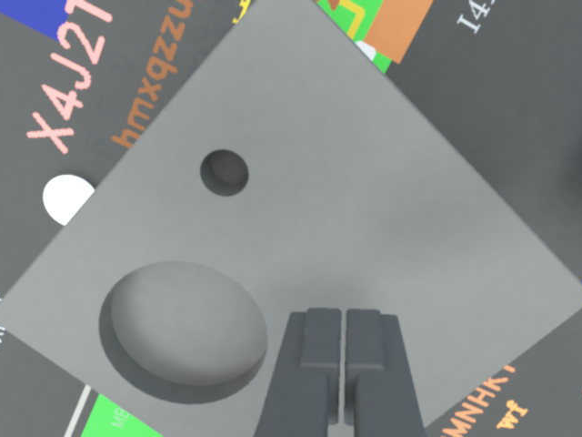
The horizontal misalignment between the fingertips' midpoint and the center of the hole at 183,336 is 4 cm.
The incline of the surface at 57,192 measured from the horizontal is 0 deg.
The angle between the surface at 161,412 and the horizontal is 0 deg.
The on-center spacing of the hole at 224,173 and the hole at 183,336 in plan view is 4 cm.
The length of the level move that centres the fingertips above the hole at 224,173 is 4 cm.
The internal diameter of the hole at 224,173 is 1 cm.
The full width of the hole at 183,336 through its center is 4 cm.
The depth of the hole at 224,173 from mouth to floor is 1 cm.
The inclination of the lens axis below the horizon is 69 deg.
